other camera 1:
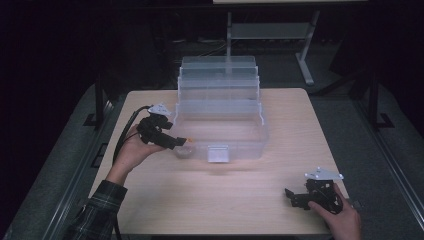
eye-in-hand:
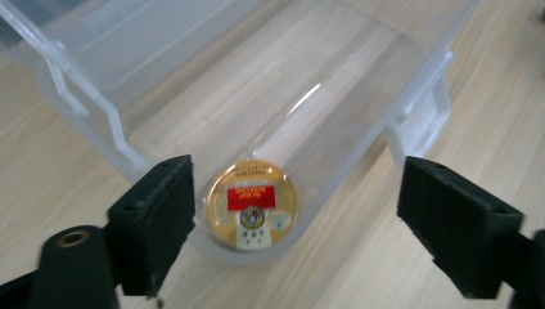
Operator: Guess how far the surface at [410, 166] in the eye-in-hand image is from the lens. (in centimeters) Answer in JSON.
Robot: {"result_cm": 9.0}
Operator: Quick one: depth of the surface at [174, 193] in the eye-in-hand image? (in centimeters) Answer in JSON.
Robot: {"result_cm": 7.9}
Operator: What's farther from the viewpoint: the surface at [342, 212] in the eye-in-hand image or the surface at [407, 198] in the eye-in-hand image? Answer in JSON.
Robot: {"result": "surface at [342, 212] in the eye-in-hand image"}
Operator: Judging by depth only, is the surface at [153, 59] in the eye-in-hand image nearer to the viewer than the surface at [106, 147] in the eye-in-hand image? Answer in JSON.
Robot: {"result": false}
